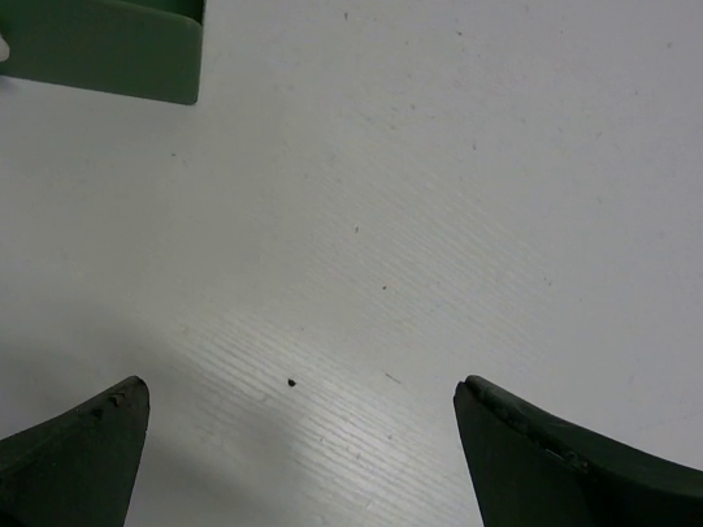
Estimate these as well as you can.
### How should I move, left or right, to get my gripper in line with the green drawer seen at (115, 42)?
left

